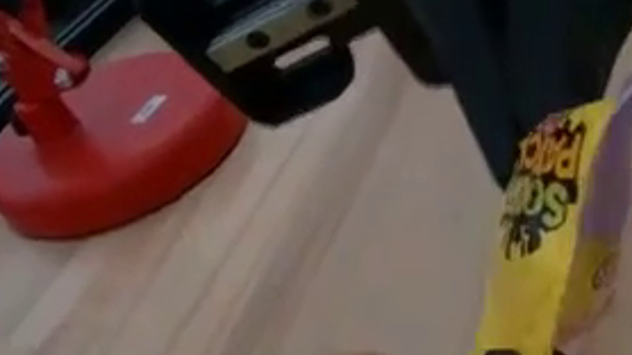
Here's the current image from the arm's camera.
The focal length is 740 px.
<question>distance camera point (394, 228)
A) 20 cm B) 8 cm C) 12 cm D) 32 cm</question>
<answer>D</answer>
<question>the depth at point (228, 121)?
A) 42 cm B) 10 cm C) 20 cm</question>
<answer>A</answer>
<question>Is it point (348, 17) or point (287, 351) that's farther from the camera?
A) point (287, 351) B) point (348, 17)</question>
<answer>A</answer>
